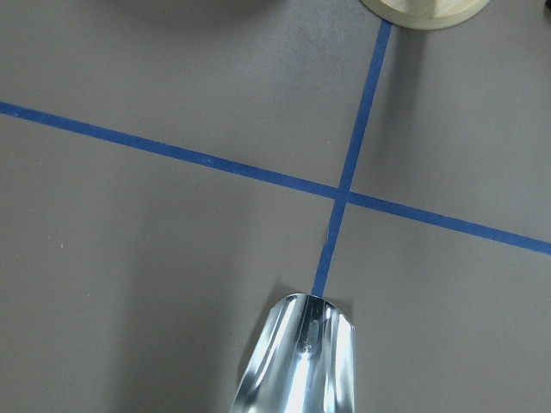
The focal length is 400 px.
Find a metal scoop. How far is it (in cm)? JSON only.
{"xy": [299, 372], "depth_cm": 31.2}
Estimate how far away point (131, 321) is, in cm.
33.4
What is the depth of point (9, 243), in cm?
33.4
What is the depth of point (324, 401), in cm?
31.0
